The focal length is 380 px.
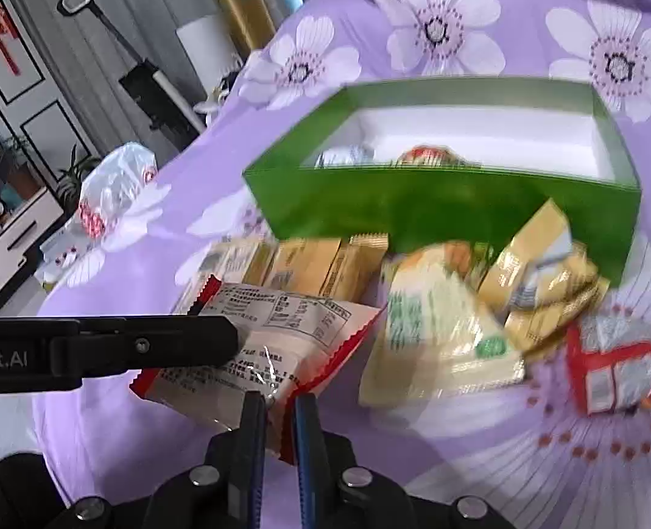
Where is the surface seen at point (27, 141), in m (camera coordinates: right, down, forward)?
(-1.781, -0.841, 1.674)

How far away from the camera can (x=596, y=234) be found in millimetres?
166

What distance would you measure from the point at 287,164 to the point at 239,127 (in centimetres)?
33.5

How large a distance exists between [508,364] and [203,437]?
0.163 meters

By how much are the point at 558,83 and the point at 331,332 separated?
325mm

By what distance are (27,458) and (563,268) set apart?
0.410 meters

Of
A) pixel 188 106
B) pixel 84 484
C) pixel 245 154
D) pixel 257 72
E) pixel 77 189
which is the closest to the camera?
pixel 84 484

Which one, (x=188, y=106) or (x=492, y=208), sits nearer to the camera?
(x=492, y=208)

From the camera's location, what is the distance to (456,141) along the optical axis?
0.365 m

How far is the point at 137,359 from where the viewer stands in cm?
10.6

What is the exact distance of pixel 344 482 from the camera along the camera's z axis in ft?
0.234

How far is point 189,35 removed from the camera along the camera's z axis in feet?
3.346

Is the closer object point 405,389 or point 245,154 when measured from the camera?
point 405,389

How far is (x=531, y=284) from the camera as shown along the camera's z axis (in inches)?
6.16

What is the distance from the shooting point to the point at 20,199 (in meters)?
1.662

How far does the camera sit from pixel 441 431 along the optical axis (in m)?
0.154

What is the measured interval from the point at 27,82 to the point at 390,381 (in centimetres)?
263.8

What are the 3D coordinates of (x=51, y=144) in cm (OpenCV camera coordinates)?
(-169.8, -83.7, 182.8)

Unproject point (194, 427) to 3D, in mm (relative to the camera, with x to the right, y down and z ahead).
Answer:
(-74, 93, 190)

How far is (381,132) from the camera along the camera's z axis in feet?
1.355

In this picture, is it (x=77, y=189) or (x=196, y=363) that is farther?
(x=77, y=189)

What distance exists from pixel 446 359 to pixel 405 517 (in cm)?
11.3

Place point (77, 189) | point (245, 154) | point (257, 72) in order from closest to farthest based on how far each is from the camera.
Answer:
point (245, 154) → point (257, 72) → point (77, 189)
